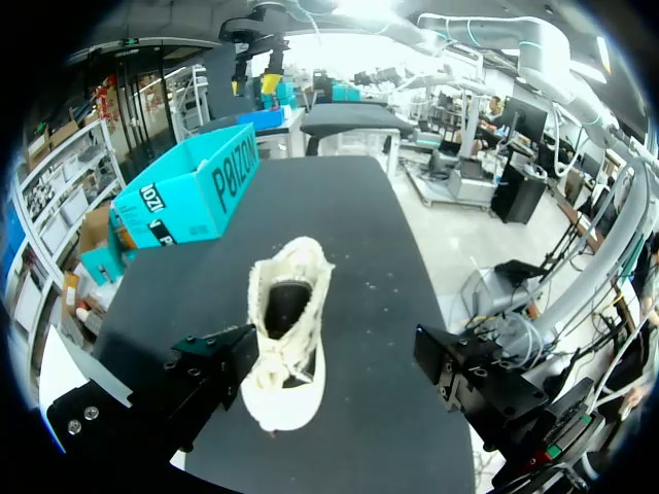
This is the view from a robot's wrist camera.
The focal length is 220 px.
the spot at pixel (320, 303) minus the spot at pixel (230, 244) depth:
-0.194 meters
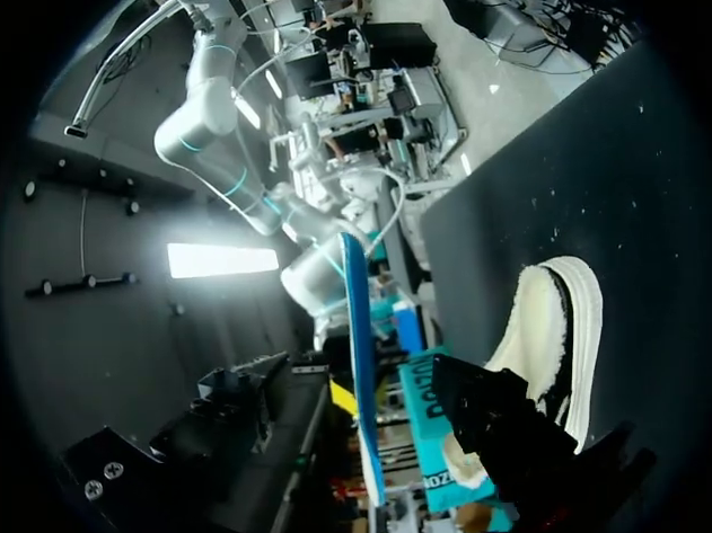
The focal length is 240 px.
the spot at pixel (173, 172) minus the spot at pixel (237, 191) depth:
1.417 meters
